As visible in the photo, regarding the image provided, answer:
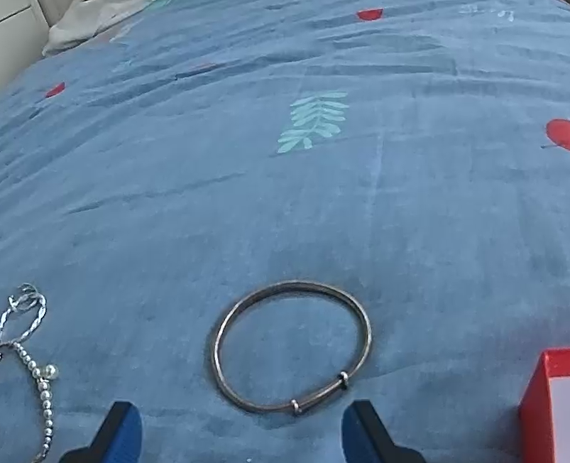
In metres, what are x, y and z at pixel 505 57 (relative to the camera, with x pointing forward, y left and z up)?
(0.389, -0.231, 0.188)

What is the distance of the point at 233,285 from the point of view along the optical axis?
0.217m

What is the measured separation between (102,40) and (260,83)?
2.416ft

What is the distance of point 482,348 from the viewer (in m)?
0.162

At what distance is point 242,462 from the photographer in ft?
0.470

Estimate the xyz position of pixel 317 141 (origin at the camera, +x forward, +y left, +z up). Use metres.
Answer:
(0.311, -0.024, 0.065)

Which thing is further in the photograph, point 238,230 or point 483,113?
point 483,113

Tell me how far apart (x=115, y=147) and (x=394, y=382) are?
332mm

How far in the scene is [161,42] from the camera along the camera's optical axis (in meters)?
0.709

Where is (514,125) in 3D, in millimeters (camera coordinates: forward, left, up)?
(288, -171, 84)

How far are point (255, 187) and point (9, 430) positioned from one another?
0.205 metres

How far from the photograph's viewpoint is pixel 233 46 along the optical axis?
1.828ft

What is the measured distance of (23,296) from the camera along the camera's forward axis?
9.69 inches

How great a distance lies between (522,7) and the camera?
553 millimetres

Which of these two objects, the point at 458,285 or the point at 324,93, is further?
the point at 324,93

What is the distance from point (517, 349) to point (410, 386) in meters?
0.049

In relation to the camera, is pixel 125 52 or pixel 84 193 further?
pixel 125 52

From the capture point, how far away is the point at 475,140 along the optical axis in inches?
10.96

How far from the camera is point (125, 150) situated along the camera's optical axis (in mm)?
373

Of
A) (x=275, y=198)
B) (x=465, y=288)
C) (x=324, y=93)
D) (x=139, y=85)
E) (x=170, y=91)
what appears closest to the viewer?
(x=465, y=288)

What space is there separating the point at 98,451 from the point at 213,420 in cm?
8.3

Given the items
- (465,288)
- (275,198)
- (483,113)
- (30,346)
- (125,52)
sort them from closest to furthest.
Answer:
1. (465,288)
2. (30,346)
3. (275,198)
4. (483,113)
5. (125,52)

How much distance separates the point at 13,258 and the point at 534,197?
0.357 metres
